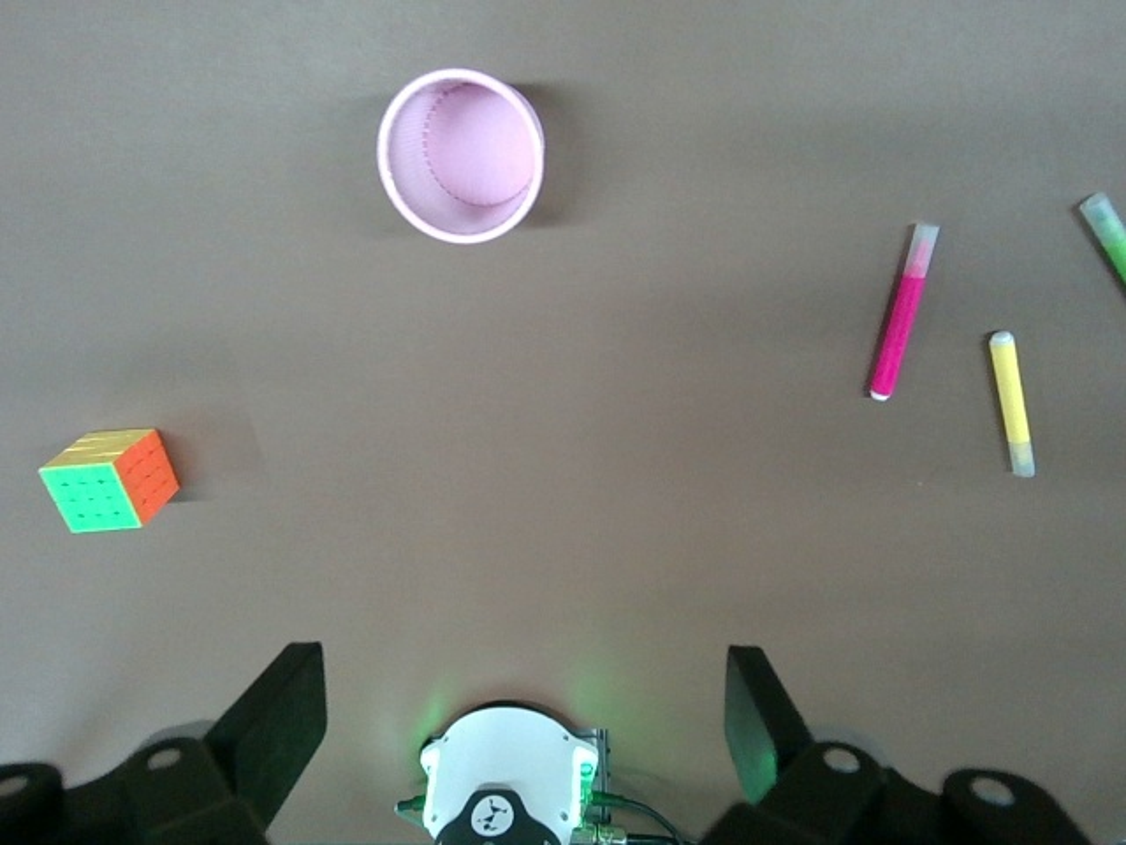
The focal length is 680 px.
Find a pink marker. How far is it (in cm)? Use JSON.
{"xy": [899, 308], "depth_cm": 49.2}
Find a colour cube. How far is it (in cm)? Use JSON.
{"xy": [108, 481], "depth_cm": 51.0}
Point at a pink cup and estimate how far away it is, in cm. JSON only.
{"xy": [460, 155], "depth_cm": 45.1}
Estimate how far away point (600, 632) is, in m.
0.646
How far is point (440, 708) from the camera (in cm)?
69.7
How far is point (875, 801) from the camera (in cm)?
9.7
